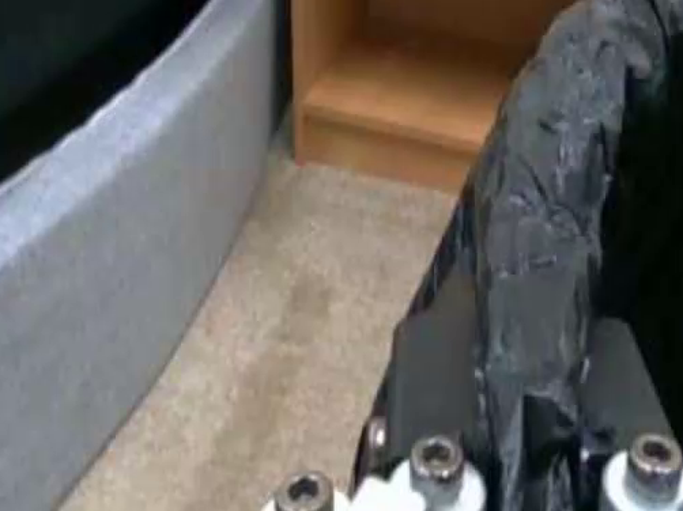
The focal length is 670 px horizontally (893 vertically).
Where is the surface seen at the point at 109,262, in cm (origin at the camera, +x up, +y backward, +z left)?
(-0.5, -54.9, 17.8)

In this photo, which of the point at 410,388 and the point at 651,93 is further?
the point at 651,93

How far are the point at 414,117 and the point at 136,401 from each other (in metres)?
0.44

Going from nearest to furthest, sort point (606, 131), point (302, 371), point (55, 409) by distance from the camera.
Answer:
1. point (606, 131)
2. point (55, 409)
3. point (302, 371)

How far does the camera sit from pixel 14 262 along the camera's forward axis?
467 mm

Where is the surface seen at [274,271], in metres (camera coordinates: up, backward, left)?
(-0.014, -0.755, 0.071)

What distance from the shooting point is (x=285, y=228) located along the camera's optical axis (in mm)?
809

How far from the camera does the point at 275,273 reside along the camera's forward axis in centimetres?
75.1

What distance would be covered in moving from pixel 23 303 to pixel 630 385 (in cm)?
45.6

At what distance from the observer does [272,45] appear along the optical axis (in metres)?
0.86

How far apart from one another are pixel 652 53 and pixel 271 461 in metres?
0.48

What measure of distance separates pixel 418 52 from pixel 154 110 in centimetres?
51.7

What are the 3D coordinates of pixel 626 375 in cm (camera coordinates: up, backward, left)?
(-1.5, -10.3, -4.7)

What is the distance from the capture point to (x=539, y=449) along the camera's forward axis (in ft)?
0.29

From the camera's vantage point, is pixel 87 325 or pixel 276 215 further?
pixel 276 215

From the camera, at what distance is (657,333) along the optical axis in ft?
0.68

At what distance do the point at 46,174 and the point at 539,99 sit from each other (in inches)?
18.00

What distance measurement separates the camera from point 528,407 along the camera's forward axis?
9.2cm

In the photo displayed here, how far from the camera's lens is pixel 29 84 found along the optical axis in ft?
1.68

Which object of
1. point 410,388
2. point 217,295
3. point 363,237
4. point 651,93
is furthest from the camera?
point 363,237

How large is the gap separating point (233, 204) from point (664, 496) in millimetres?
710

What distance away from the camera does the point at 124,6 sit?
609mm

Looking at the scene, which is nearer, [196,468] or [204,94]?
[196,468]
